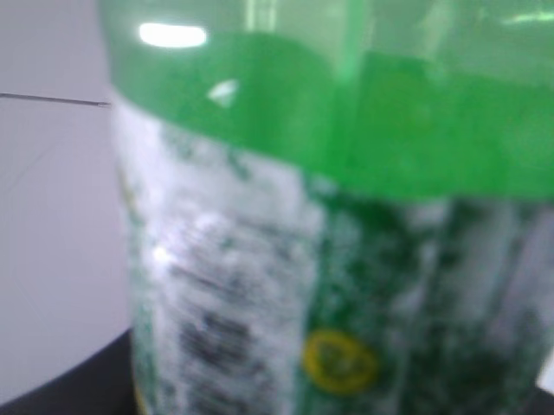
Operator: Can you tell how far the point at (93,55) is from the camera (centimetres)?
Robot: around 35 centimetres
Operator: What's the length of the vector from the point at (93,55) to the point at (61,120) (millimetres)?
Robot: around 62 millimetres
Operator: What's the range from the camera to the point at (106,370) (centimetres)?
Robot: around 7 centimetres
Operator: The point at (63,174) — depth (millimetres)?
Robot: around 379 millimetres
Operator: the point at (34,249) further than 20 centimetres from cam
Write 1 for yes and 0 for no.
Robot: 1
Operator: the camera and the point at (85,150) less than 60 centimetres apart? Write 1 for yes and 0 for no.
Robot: 1
